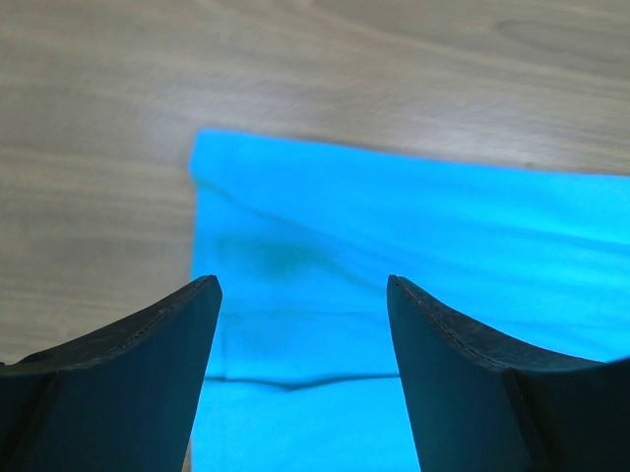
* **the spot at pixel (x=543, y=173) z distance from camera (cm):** 21.5
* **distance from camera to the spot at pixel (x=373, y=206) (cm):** 21.4
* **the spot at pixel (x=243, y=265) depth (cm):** 21.6
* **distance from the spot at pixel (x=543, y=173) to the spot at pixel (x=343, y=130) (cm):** 11.6
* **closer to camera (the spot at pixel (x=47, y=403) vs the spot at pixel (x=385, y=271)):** spot at pixel (x=47, y=403)
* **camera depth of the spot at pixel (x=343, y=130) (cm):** 20.6
